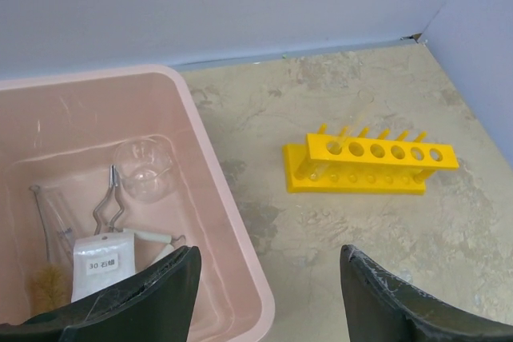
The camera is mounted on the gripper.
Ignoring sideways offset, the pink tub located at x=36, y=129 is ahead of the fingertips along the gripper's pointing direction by 8 in.
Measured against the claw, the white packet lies left.
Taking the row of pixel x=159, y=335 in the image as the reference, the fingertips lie above it.
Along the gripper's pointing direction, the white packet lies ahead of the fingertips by 4 in.
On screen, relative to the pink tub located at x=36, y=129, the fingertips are lower.
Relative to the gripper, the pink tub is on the left.
